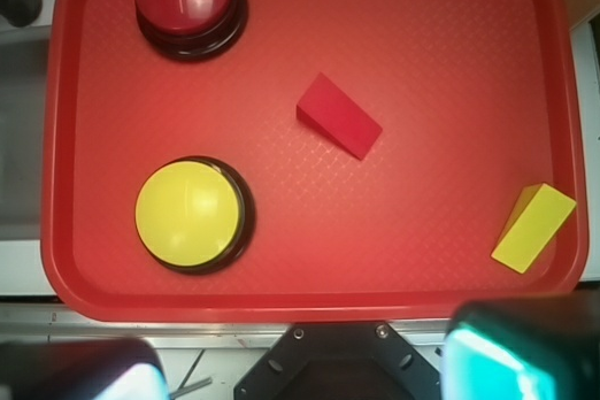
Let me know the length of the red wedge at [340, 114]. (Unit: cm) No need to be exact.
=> about 6 cm
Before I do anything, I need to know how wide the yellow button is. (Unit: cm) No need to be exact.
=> about 7 cm
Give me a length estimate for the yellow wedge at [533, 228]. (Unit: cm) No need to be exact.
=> about 7 cm
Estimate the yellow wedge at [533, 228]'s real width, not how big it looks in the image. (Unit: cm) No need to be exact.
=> about 3 cm
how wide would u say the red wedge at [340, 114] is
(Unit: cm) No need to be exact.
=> about 3 cm
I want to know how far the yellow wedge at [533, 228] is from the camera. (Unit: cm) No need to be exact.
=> about 27 cm
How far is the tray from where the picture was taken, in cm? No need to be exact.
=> about 29 cm
